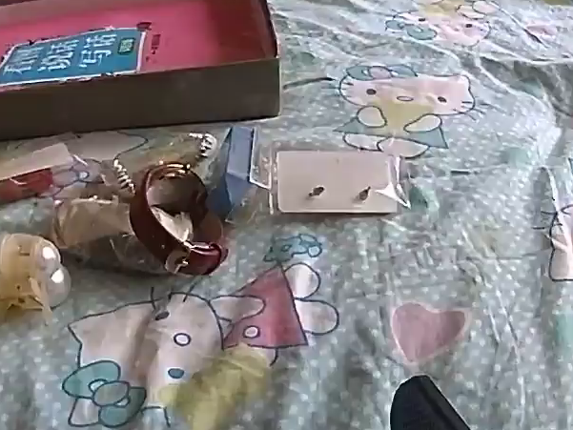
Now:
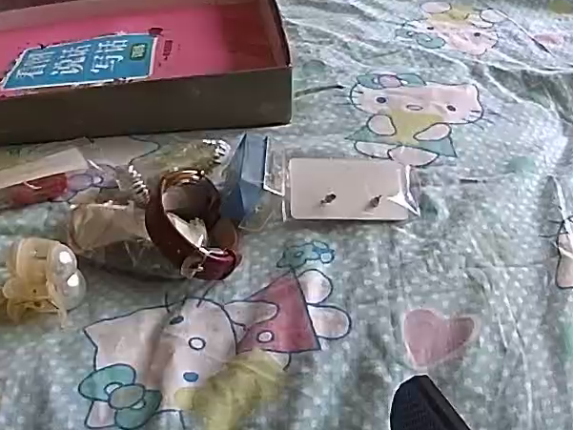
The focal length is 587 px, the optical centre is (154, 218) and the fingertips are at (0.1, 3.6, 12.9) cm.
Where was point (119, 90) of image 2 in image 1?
[106, 84]
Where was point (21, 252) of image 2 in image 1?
[5, 248]
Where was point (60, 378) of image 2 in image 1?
[44, 375]
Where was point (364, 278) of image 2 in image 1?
[353, 272]
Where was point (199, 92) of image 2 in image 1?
[186, 85]
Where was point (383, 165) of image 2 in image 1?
[373, 157]
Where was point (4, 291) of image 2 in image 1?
out of view
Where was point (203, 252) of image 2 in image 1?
[188, 246]
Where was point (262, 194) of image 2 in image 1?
[249, 187]
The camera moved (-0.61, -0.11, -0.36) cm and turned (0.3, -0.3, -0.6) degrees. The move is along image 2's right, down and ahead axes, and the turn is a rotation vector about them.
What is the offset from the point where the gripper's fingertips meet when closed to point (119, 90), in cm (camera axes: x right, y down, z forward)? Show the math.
Same point in image 1: (106, 84)
Lens distortion: small
Corrected for the turn = (106, 84) rotated by (-0.3, 0.3, 0.6) degrees = (111, 87)
Shift in x = 111 - 119 = -8 px, too small to triangulate
Depth by eye: about 35.9 cm
Right of the camera: about -2.1 cm
Down from the camera: about -8.0 cm
Offset = (right, down, depth) - fingertips = (-2.1, -8.0, 35.9) - (0.1, 3.6, 12.9) = (-2.2, -11.6, 23.0) cm
Between the fingers? no
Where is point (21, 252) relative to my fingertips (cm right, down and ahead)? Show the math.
Same point in image 1: (5, 248)
Lens distortion: too large to triangulate
Depth by eye: about 27.0 cm
Right of the camera = (x - centre x) * depth / focal length = (21 - 154) * 27.0 / 587 = -6.1 cm
Down from the camera = (y - centre y) * depth / focal length = (252 - 218) * 27.0 / 587 = 1.6 cm
Offset = (right, down, depth) - fingertips = (-6.1, 1.6, 27.0) - (0.1, 3.6, 12.9) = (-6.2, -2.0, 14.1) cm
Between the fingers? no
